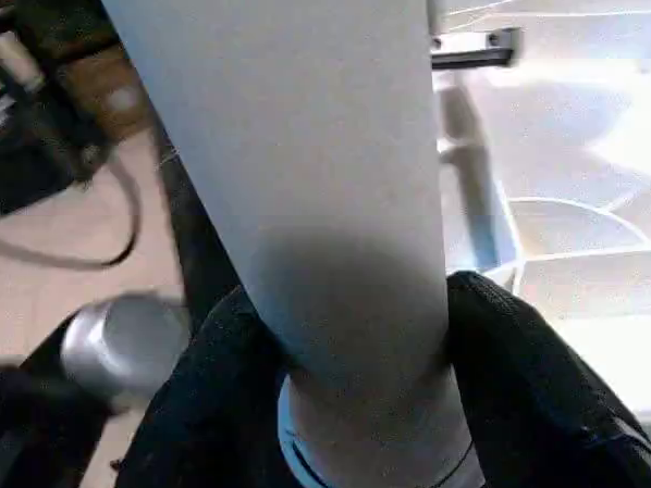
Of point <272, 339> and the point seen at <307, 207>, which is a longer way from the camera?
point <272, 339>

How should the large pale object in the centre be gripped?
Firmly and evenly from both sides.

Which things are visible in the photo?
A pale, smooth column-like object, dark gripper fingers, a silvery cylindrical object, a dark cable and a white structure with curved edges are visible.

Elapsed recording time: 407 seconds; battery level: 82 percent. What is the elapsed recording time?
407 seconds.

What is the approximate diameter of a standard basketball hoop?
A standard basketball hoop has an inner diameter of about 45 centimetres, or 18 inches.

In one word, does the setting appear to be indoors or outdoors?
Indoors

